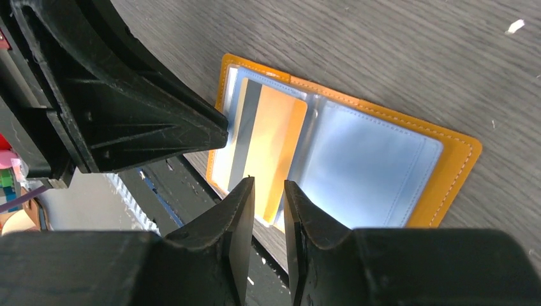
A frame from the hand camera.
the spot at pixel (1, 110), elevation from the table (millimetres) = 122
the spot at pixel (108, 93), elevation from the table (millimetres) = 82
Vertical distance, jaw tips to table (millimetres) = 36
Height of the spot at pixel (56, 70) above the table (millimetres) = 105
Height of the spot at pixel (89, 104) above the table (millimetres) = 89
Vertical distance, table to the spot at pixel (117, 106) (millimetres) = 78
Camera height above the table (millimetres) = 148
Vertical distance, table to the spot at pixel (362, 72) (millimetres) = 0
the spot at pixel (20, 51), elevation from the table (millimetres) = 116
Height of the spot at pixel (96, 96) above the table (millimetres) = 87
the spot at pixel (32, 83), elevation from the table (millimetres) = 112
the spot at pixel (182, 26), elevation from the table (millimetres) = 0
